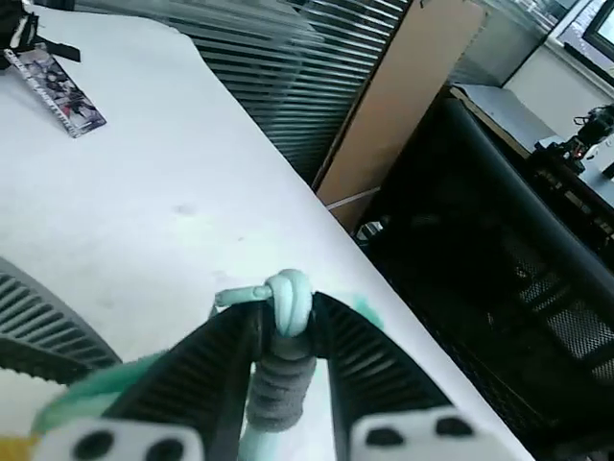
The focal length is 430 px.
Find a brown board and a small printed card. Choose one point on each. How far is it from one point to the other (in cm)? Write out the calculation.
Brown board: pixel (413, 96), depth ≈ 120.8 cm
Small printed card: pixel (58, 90), depth ≈ 47.7 cm
Offset in the image plane ≈ 59.7 cm
Depth offset = 120.8 - 47.7 = 73.1 cm
Total distance = sqrt(offset in the image plane^2 + depth offset^2) = sqrt(59.7^2 + 73.1^2) = 94.4 cm
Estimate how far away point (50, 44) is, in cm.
52.1
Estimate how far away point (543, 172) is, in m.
1.163
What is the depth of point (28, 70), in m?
0.459
